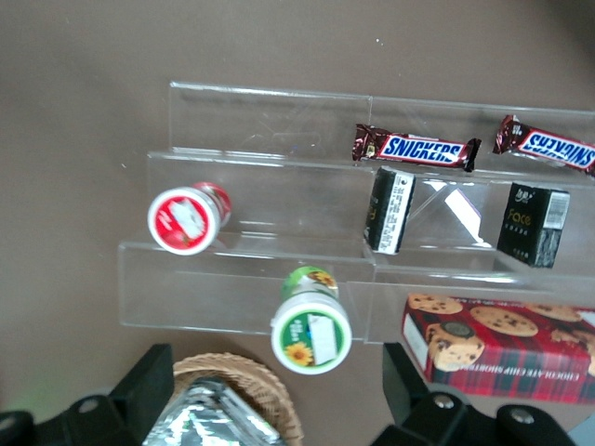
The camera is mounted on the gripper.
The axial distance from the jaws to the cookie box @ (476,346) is eighty-eight millimetres.
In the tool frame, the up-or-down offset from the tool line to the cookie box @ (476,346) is forty-three millimetres down.
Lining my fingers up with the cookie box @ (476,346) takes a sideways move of one hundred thirty millimetres to the right.
